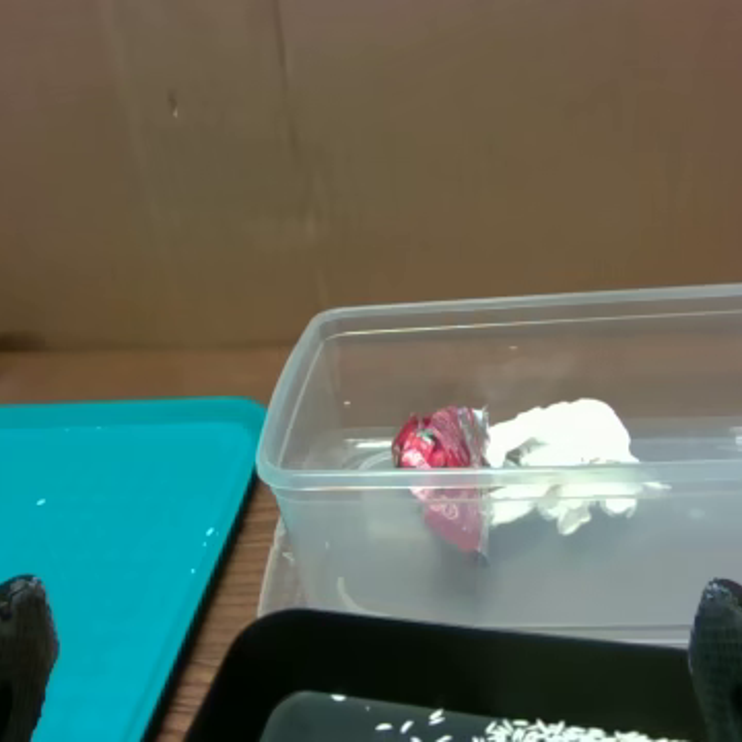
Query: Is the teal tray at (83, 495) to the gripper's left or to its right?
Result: left
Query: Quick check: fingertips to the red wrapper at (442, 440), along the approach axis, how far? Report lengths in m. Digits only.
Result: 0.271
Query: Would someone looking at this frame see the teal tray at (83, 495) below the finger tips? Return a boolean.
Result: false
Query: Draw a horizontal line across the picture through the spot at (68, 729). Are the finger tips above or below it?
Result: above
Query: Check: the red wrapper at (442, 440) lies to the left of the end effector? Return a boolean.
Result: false
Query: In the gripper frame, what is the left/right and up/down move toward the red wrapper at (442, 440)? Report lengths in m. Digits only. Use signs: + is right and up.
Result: [0.041, -0.131]
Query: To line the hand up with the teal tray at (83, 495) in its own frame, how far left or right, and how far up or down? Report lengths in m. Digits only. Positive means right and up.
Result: [-0.193, -0.191]
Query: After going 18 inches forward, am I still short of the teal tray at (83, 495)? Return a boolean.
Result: false
